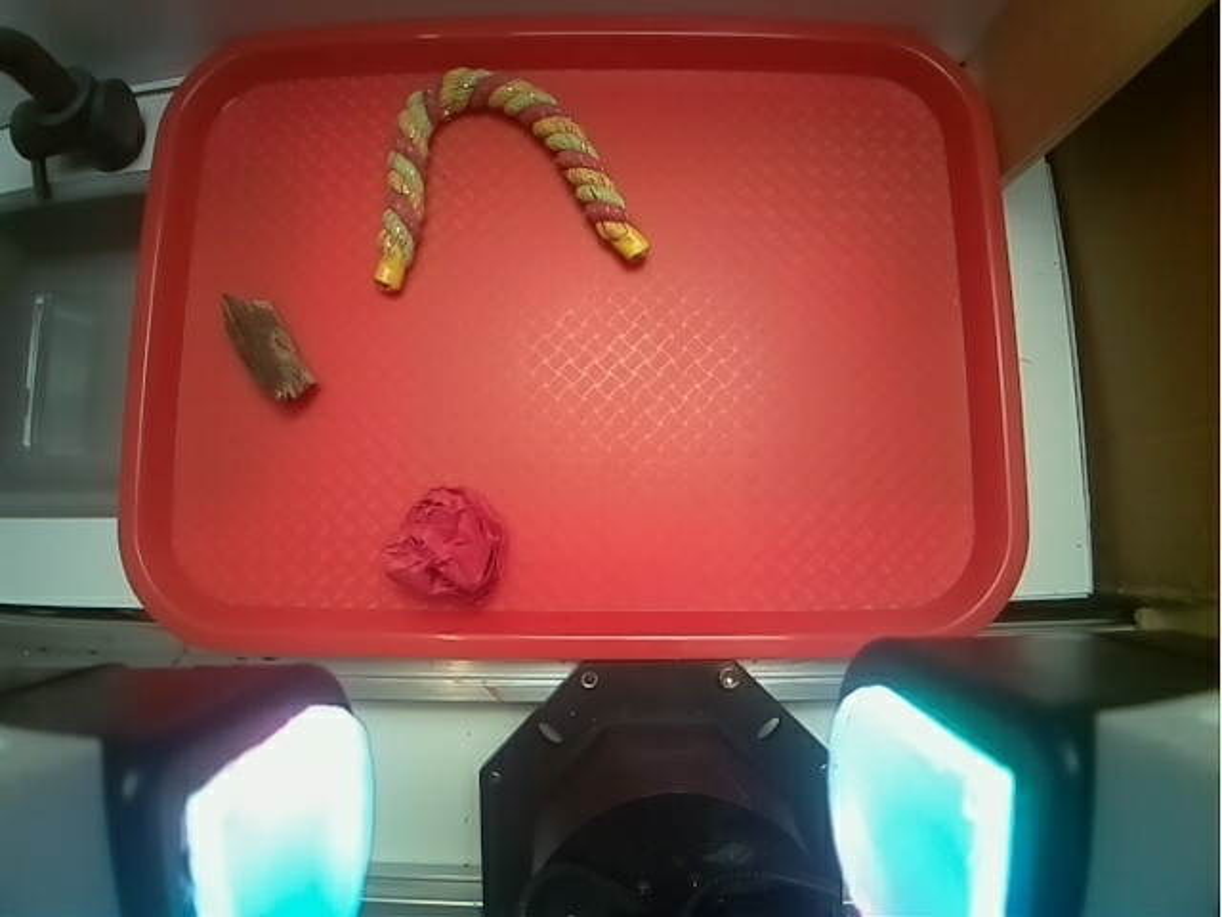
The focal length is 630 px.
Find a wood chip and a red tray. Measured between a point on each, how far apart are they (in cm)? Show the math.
Wood chip: pixel (270, 348), depth: about 28.6 cm
Red tray: pixel (802, 480), depth: about 29.0 cm
Gap in the image plane: about 25.4 cm
Depth gap = 29.0 - 28.6 = 0.4 cm
Distance = sqrt(gap in the image plane^2 + depth gap^2) = sqrt(25.4^2 + 0.4^2) = 25.4 cm
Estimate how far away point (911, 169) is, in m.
0.304
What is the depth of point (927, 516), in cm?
28.8
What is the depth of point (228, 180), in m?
0.308
